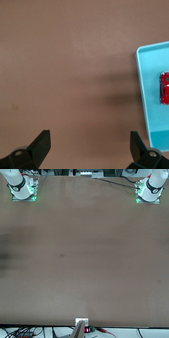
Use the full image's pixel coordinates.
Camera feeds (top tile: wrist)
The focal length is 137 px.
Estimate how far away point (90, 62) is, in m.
0.486
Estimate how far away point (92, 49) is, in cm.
47.6
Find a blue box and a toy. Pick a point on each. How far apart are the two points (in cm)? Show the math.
Blue box: pixel (142, 95), depth ≈ 42.4 cm
Toy: pixel (167, 87), depth ≈ 43.4 cm
Difference across the image ≈ 8.8 cm
Depth difference = 43.4 - 42.4 = 1.0 cm
Total distance = √(difference across the image² + depth difference²) = √(8.8² + 1.0²) = 8.9 cm
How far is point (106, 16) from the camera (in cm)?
45.1
